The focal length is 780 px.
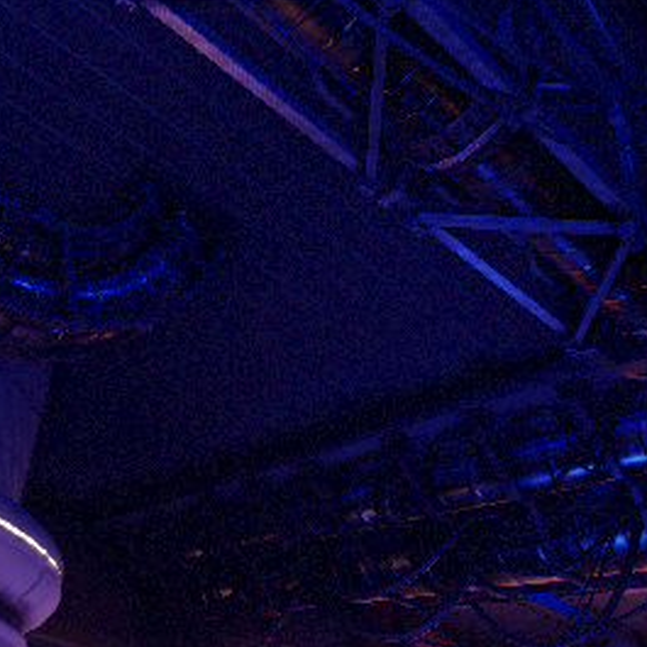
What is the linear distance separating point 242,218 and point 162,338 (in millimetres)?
3182

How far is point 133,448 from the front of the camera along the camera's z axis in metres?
15.9

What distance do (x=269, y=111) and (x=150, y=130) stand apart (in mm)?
1355

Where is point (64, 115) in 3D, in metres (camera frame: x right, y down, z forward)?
(-2.93, -2.30, 8.64)

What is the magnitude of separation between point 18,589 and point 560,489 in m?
8.31

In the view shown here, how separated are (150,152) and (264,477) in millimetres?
8353

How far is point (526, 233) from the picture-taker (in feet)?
20.5

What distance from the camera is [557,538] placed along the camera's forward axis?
12600mm

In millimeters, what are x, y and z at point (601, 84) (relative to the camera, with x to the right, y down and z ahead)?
(1855, -1634, 6396)

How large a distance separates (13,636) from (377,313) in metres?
6.78

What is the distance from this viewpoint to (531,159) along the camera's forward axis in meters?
5.68

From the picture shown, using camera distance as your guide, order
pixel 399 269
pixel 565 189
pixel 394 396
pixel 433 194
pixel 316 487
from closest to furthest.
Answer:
1. pixel 565 189
2. pixel 433 194
3. pixel 399 269
4. pixel 394 396
5. pixel 316 487

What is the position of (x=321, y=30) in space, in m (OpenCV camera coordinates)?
(-0.08, -1.63, 4.79)

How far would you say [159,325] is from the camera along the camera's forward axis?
39.4ft

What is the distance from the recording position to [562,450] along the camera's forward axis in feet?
41.5

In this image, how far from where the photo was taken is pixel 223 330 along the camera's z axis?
12.0 meters

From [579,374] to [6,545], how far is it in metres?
8.13

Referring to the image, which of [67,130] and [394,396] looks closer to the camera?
[67,130]

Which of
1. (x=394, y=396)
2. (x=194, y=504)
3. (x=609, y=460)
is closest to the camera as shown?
(x=609, y=460)

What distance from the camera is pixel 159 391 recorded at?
13.8 m

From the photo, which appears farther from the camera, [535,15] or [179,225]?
[179,225]

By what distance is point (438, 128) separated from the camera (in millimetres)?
5373

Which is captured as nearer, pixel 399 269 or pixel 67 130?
pixel 67 130
